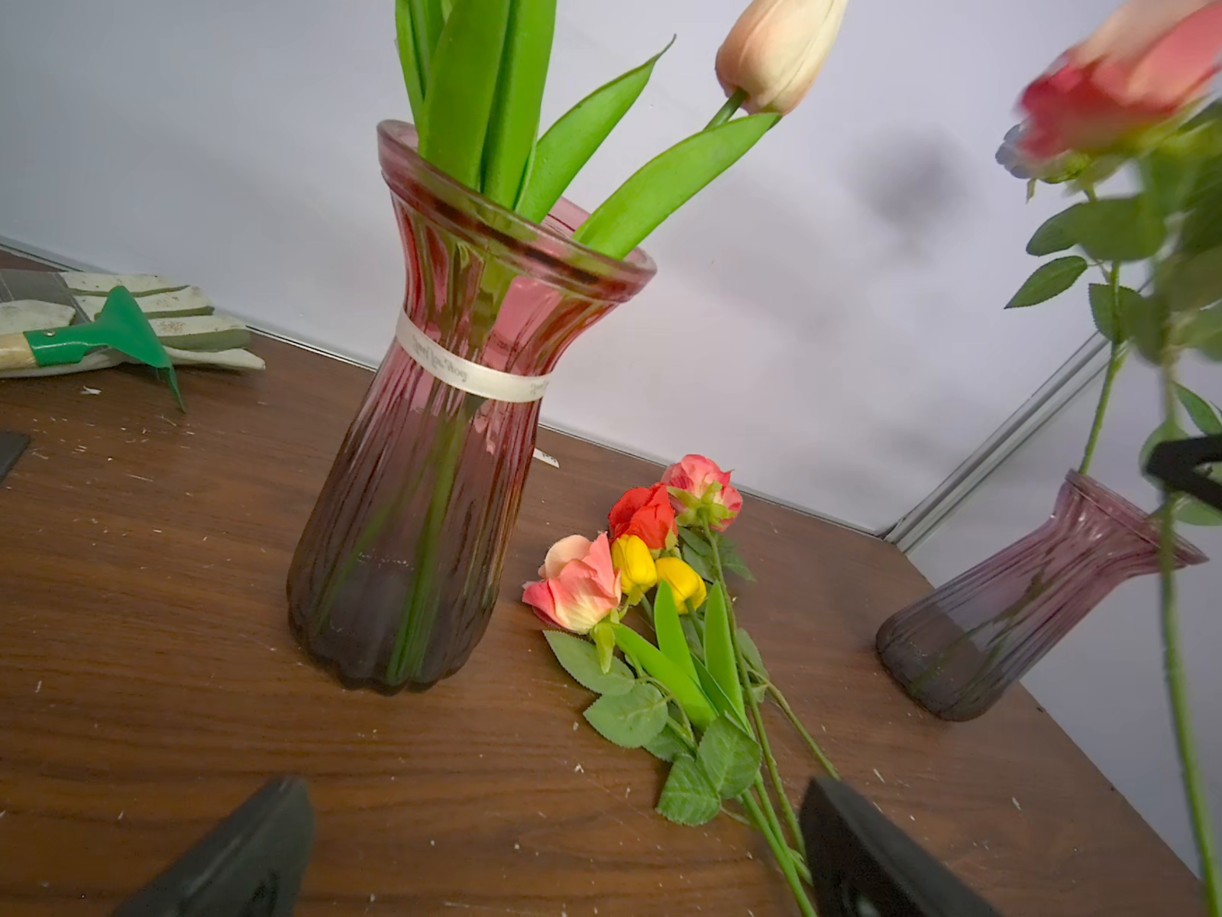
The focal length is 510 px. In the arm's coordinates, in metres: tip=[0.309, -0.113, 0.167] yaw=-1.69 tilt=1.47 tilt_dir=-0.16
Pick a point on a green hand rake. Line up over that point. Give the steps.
Green hand rake: at (109, 333)
Spot straight below the gripper: below the image
Error right in the image: about -0.238 m
Error up in the image: about 0.253 m
Image right, in the arm's axes = (cos(yaw), sin(yaw)) = (cos(-1.69), sin(-1.69)) = (-0.119, -0.993)
Image up, in the arm's axes = (-sin(yaw), cos(yaw)) = (0.993, -0.119)
Move = error right * image right + error up * image up = -0.238 * (-0.119, -0.993) + 0.253 * (0.993, -0.119) = (0.280, 0.206) m
New position = tip + move = (0.309, -0.113) + (0.280, 0.206) = (0.589, 0.093) m
Distance to move = sqrt(0.280^2 + 0.206^2) = 0.348 m
Lined up before the move (within 0.02 m)? 0.348 >= 0.02, so no
